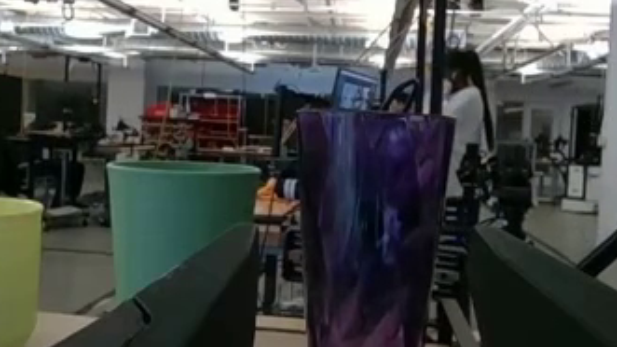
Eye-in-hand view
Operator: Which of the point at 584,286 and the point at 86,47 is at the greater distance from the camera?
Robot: point at 86,47
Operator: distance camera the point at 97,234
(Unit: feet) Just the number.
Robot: 16.7
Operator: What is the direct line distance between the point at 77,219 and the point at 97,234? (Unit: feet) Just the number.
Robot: 1.3
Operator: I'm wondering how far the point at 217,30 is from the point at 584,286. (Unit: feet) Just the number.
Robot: 19.0
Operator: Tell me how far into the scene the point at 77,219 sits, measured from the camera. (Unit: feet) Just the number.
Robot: 17.6
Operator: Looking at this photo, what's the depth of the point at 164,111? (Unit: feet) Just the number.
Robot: 17.2
